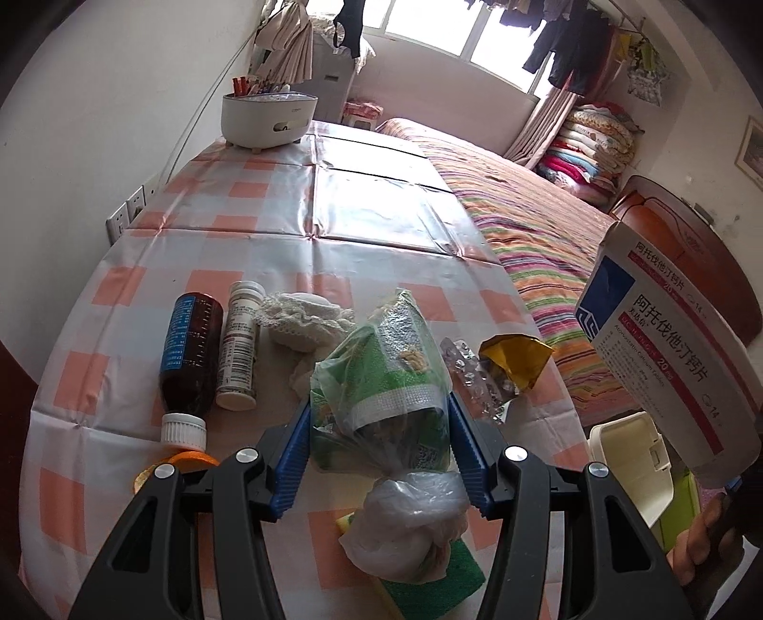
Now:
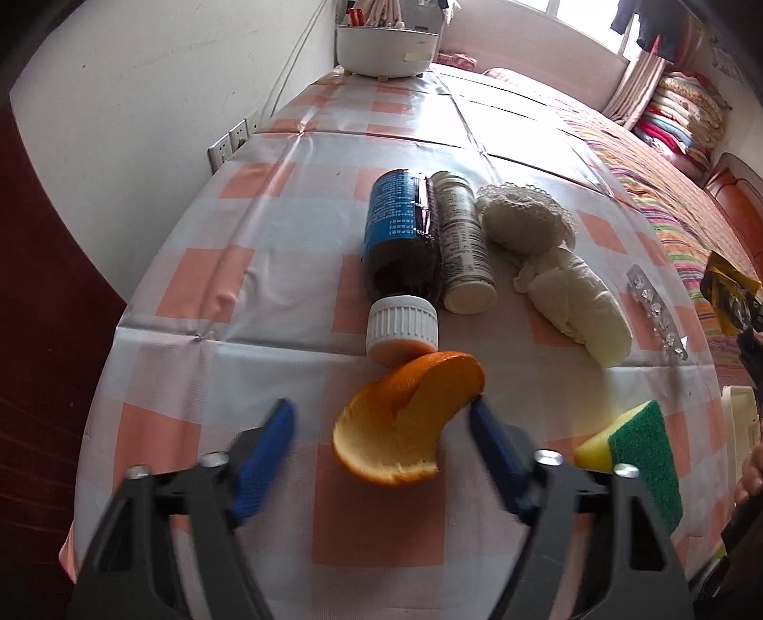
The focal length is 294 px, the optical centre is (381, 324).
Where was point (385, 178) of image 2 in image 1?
[177, 304]
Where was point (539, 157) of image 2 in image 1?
[381, 228]
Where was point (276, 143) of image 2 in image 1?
[138, 243]
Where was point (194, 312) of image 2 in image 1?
[75, 405]
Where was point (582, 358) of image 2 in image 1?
hidden
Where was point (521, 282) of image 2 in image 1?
[293, 379]
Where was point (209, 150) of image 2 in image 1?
[107, 222]
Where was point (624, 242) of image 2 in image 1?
[455, 308]
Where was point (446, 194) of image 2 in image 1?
[232, 307]
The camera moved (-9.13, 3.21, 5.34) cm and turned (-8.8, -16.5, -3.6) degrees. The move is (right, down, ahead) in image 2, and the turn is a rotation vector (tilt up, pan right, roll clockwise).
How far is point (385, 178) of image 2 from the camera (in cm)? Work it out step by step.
Same point in image 1: (177, 304)
Lens distortion: too large to triangulate
Depth: about 15.6 cm
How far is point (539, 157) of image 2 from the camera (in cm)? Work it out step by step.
Same point in image 1: (381, 228)
Lens distortion: too large to triangulate
Depth: about 30.2 cm
